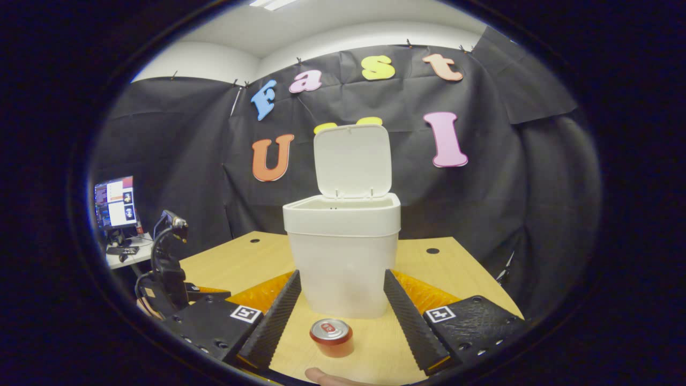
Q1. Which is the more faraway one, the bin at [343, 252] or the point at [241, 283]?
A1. the point at [241, 283]

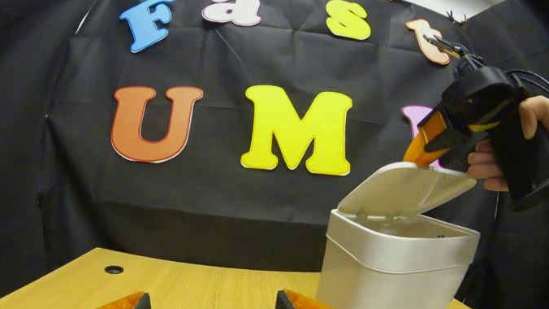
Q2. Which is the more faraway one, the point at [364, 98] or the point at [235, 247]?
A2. the point at [364, 98]

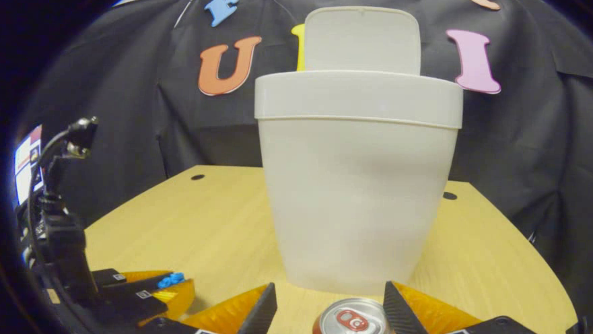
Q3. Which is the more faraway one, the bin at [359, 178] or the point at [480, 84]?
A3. the point at [480, 84]

